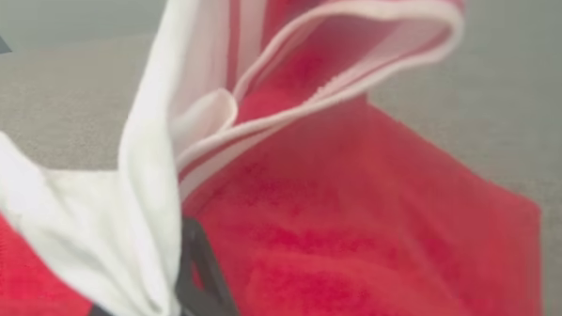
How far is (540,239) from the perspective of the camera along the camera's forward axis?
0.692ft

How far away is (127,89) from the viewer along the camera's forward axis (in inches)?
13.10

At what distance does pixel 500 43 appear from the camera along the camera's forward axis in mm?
302

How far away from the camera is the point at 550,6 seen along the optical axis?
0.323 m

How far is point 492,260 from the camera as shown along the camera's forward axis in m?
0.195

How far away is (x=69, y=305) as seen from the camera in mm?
191

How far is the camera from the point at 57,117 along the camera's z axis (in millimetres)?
327

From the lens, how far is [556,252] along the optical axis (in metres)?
0.207
